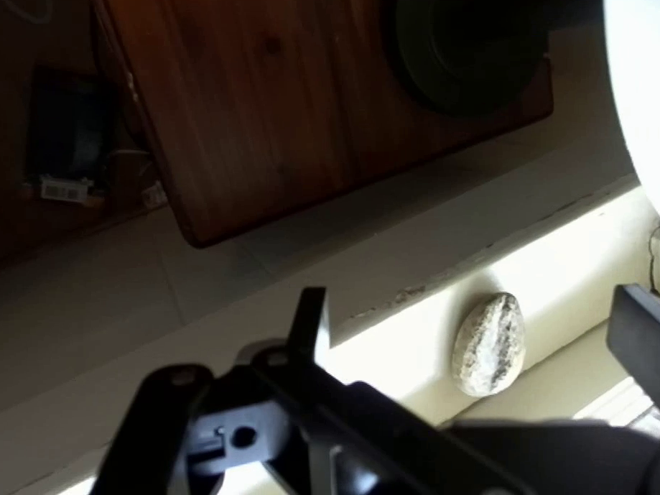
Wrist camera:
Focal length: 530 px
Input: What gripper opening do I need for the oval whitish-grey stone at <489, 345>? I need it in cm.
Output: 3.9 centimetres
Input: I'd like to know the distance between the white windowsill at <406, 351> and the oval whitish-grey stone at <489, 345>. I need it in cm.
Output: 4.4 centimetres
